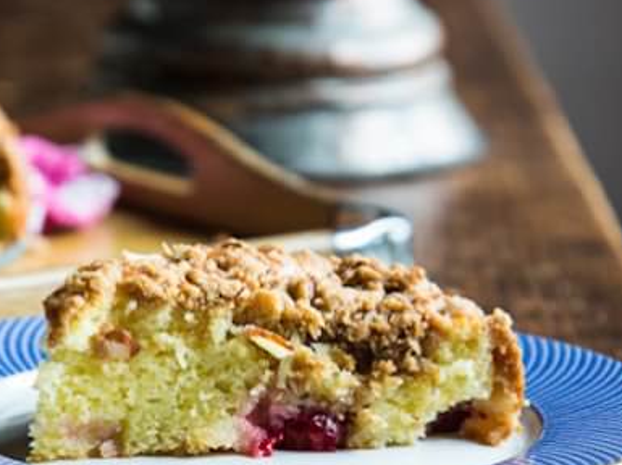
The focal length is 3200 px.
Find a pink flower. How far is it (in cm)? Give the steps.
Position in the image: (67, 186)
Edge pixels: (21, 138), (100, 220)
Apparent size = √((100 − 21)² + (220 − 138)²) = 114 px
Physical size ≈ 4.0 cm
Distance = focal length × physical size / apparent size = 3200 × 4.0 / 114 = 112.3 cm
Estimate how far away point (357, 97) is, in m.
1.22
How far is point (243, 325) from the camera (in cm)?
80.5
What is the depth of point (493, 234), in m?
1.12
